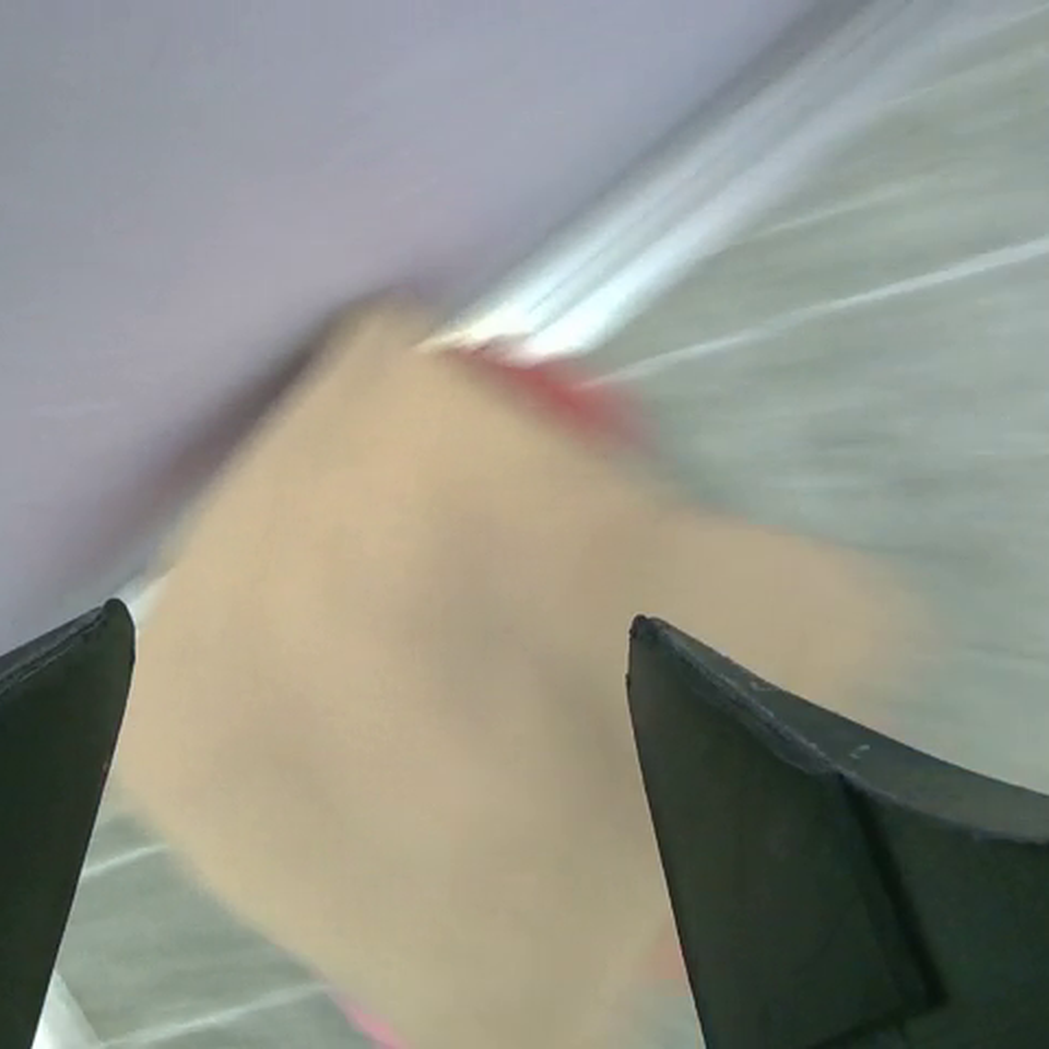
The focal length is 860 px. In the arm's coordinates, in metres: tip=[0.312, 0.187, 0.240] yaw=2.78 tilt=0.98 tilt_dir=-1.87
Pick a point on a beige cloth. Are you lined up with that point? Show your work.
Beige cloth: pixel (379, 741)
Where the gripper would land if lowered straight down: (446, 621)
Error right in the image: about -0.024 m
Error up in the image: about -0.046 m
Image right, in the arm's axes = (cos(yaw), sin(yaw)) = (cos(2.78), sin(2.78)) = (-0.935, 0.354)
Image up, in the arm's axes = (-sin(yaw), cos(yaw)) = (-0.354, -0.935)
Move = error right * image right + error up * image up = -0.024 * (-0.935, 0.354) + (-0.046) * (-0.354, -0.935) = (0.039, 0.035) m
Target = tip + move = (0.312, 0.187) + (0.039, 0.035) = (0.351, 0.222) m
Length of the move = sqrt(0.039^2 + 0.035^2) = 0.052 m
Lined up (within 0.02 m)? 0.052 >= 0.02, so no
